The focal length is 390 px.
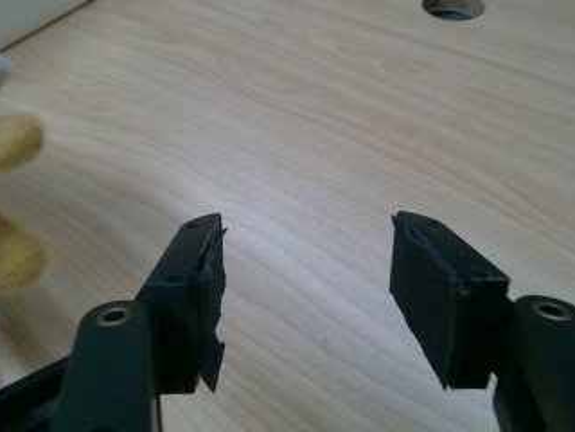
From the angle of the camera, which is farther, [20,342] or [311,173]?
[311,173]

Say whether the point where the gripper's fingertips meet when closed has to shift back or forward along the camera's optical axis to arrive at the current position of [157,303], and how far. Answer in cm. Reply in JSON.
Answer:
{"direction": "back", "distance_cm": 4.2}

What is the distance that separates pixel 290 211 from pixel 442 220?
0.081 metres

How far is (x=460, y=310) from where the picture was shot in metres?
0.072

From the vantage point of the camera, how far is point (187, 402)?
0.527 ft

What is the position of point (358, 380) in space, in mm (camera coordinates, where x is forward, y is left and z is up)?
(163, -30, -69)

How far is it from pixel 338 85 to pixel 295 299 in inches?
6.40

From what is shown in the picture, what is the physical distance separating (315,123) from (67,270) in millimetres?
169

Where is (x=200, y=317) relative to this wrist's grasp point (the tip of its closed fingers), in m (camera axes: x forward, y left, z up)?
(-0.036, 0.023, -0.014)

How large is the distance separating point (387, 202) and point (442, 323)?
143 mm

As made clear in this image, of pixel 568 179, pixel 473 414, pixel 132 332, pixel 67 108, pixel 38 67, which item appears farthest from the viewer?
pixel 38 67

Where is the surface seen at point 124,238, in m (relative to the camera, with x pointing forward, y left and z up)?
(0.209, 0.088, -0.012)

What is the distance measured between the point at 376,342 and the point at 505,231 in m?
0.092

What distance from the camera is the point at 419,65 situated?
0.931 feet

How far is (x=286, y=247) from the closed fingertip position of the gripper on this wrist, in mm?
90

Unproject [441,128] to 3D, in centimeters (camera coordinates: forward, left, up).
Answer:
(24.6, -9.6, 5.4)

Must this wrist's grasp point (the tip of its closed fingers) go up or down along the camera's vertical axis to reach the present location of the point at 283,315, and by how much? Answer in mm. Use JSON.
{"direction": "down", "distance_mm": 40}

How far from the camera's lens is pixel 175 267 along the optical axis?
0.077 meters

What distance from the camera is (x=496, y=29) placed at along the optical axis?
30.4 centimetres

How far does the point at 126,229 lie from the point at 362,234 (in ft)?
0.418

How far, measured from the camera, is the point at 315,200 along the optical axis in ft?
0.715

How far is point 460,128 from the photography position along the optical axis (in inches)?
9.65

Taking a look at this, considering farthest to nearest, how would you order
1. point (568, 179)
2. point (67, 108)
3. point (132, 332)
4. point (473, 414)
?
point (67, 108)
point (568, 179)
point (473, 414)
point (132, 332)

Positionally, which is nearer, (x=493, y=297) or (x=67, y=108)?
(x=493, y=297)

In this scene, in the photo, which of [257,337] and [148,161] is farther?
[148,161]

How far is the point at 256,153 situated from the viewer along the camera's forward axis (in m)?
0.241

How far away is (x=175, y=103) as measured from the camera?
273 millimetres
